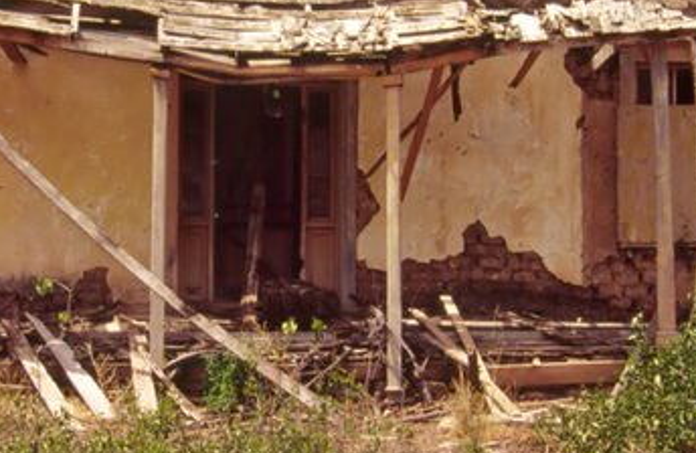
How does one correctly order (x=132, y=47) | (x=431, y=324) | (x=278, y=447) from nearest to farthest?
(x=278, y=447), (x=132, y=47), (x=431, y=324)

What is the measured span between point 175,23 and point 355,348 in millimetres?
2620

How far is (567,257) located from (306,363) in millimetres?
3137

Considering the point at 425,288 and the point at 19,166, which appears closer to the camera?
the point at 19,166

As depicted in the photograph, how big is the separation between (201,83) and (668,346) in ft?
14.9

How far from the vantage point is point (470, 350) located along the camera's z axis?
7.38 meters

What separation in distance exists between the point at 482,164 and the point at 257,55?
3.18m

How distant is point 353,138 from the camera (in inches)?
345

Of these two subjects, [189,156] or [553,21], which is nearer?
[553,21]

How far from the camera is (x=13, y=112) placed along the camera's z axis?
8456 millimetres

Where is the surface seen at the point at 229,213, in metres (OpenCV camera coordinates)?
(-1.08, -0.12, 8.91)

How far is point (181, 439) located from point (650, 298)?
16.7ft

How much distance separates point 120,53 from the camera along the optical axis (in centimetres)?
632

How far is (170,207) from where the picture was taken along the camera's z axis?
27.2 ft

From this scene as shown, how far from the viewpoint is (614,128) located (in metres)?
8.95

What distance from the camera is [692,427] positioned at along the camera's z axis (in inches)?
211

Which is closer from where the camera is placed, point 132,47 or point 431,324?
point 132,47

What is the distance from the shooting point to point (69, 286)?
28.0ft

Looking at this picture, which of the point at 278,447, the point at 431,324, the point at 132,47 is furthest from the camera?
the point at 431,324

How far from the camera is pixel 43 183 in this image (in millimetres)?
6419

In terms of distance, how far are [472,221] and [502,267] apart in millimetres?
489

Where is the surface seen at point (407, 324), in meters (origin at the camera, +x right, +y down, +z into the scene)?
(0.46, 0.76, 7.87)

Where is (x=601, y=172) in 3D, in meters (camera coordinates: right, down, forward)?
(2.24, -0.49, 8.95)
